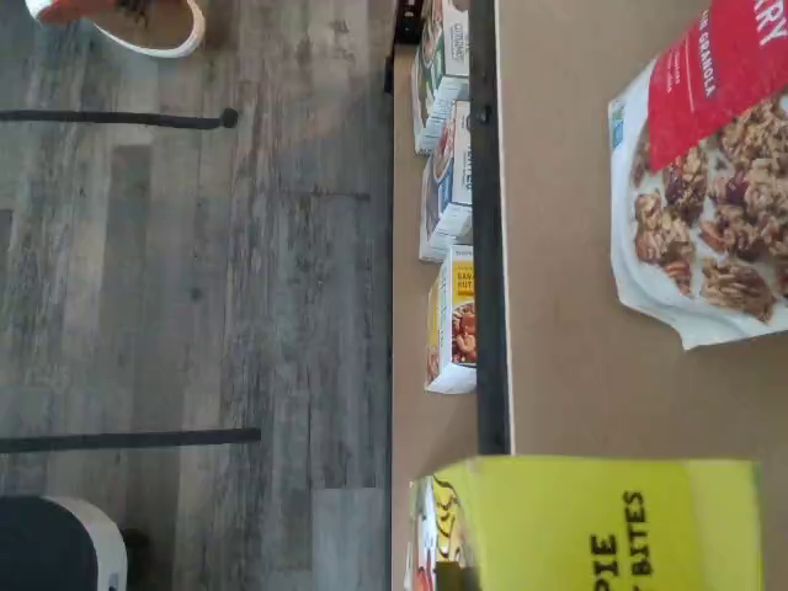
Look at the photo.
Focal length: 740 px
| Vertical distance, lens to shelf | 11.8 inches |
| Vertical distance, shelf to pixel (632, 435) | 0.0 inches |
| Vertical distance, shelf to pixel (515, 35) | 0.0 inches |
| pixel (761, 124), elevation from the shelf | 3.8 inches |
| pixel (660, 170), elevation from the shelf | 2.0 inches |
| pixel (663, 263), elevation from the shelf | 1.5 inches |
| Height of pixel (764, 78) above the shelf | 4.0 inches |
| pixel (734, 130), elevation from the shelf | 3.4 inches |
